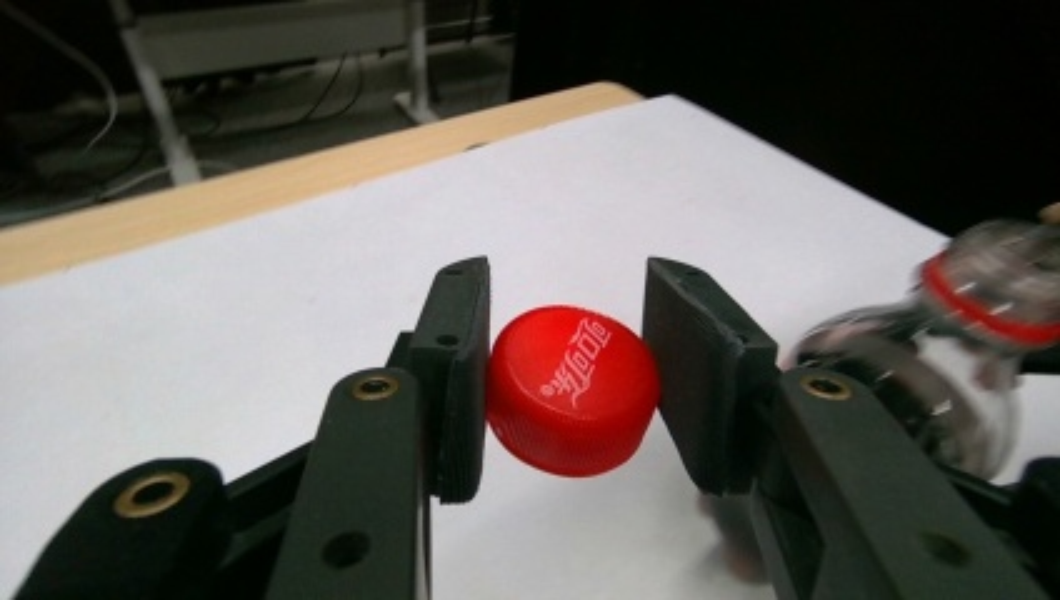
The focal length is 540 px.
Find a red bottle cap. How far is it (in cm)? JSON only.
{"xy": [573, 388], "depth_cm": 9.1}
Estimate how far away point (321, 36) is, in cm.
151.9
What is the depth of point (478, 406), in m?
0.08
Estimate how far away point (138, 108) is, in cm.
167.3
